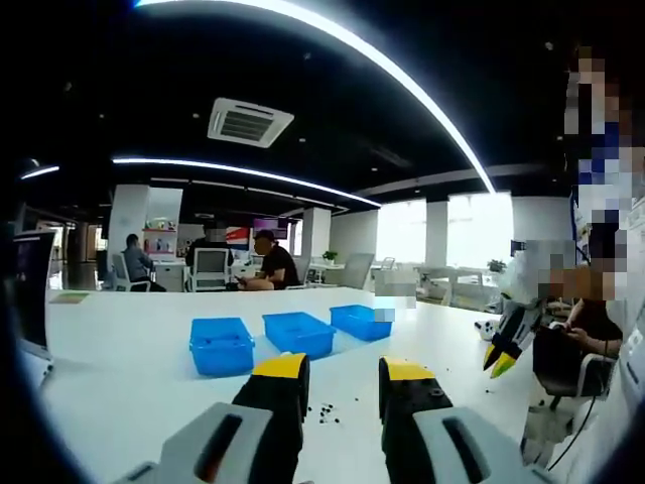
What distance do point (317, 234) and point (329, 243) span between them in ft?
2.200

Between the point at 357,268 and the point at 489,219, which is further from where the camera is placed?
the point at 489,219

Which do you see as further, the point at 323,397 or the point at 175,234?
the point at 175,234

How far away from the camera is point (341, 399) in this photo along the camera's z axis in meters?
0.273

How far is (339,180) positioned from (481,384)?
4.679 metres

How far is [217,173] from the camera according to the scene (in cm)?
379.3

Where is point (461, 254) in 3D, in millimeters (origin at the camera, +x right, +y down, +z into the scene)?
(2771, -154, 4234)

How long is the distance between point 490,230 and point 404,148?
2648mm

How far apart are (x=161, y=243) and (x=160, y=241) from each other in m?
0.042

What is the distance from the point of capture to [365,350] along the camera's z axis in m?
0.466

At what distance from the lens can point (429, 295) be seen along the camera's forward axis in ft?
13.553

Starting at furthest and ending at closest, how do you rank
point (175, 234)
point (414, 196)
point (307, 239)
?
1. point (307, 239)
2. point (414, 196)
3. point (175, 234)

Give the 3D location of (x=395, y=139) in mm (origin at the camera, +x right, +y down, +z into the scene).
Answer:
(856, -1813, 2720)

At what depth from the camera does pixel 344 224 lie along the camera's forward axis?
5825mm

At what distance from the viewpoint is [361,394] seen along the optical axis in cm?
28.7

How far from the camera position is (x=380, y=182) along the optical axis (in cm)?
448.6

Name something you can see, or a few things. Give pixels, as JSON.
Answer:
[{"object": "laptop", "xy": [30, 292]}, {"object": "white table", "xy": [121, 373]}]

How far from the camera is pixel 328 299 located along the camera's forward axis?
1.022 m
